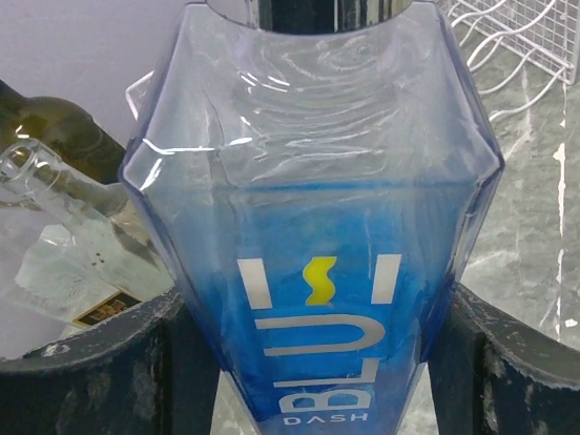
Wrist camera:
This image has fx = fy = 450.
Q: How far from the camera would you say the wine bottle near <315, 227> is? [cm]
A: 8 centimeters
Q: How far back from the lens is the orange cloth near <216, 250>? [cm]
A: not visible
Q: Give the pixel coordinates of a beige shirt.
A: not in the image
